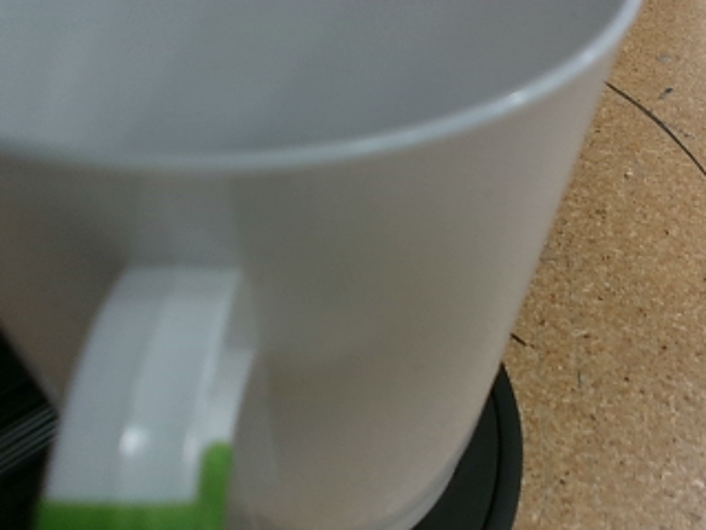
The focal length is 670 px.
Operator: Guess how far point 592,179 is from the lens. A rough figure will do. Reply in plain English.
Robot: That's 10 inches.
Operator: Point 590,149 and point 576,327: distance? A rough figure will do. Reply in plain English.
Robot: Close to 4 inches.
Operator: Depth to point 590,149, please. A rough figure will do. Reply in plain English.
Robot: Depth: 10 inches.
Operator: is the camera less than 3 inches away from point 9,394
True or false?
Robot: false
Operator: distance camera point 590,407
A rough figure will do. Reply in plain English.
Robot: About 7 inches from the camera.
